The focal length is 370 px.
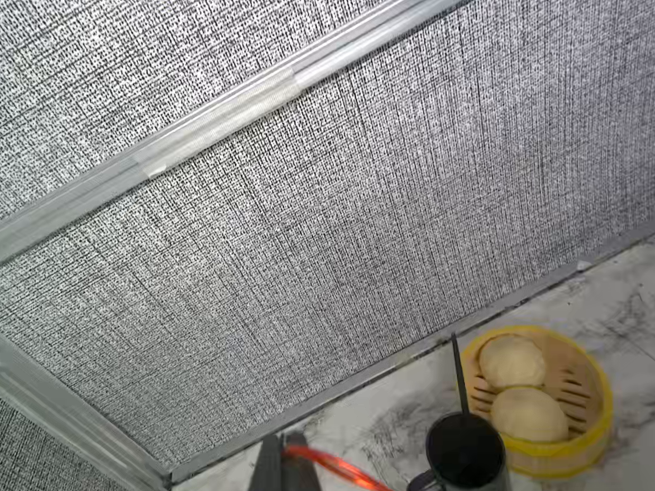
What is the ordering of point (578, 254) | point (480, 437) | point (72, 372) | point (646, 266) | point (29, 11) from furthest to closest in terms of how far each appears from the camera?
point (578, 254) > point (646, 266) > point (72, 372) > point (480, 437) > point (29, 11)

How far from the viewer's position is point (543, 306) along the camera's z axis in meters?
0.636

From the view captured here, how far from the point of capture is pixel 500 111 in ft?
1.753

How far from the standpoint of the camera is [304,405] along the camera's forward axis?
64.3 cm

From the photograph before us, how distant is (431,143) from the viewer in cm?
52.5

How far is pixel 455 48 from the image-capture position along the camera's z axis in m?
0.472

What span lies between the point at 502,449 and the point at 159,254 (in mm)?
452

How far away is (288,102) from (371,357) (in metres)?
0.437

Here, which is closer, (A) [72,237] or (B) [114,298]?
(A) [72,237]

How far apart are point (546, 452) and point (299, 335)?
0.335 metres

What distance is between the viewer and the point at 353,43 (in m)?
0.401

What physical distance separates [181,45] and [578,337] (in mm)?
627

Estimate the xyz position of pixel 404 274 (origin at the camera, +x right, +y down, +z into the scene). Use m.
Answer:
(0.116, 0.042, 0.618)

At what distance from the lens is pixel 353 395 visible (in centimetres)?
62.6

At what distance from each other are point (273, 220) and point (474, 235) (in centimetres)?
32.1

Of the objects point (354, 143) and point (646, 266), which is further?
point (646, 266)

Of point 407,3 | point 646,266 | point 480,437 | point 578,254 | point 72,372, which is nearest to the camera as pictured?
point 407,3

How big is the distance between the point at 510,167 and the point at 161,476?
73.7cm

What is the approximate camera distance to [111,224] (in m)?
0.435

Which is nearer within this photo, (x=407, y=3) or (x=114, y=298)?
(x=407, y=3)

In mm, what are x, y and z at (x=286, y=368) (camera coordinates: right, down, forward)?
(-73, 197, 639)

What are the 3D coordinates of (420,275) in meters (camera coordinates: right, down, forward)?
(0.144, 0.045, 0.629)

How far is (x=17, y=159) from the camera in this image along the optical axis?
0.360 m
